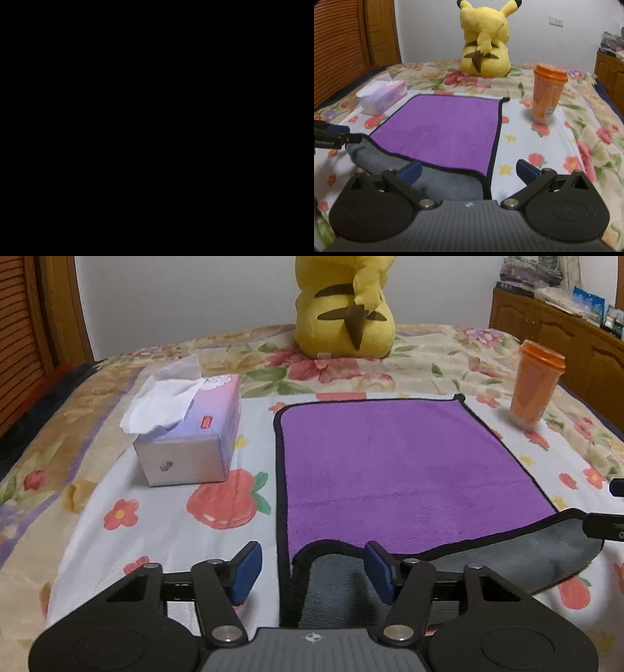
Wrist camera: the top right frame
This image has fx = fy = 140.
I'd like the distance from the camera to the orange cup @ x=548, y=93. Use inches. 10.6 in
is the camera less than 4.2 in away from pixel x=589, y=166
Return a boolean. False
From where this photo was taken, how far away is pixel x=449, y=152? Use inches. 10.0 in
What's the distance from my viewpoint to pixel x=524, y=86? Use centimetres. 54.2 cm
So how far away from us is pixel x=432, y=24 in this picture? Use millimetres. 1366 mm
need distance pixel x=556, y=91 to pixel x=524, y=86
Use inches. 11.8 in
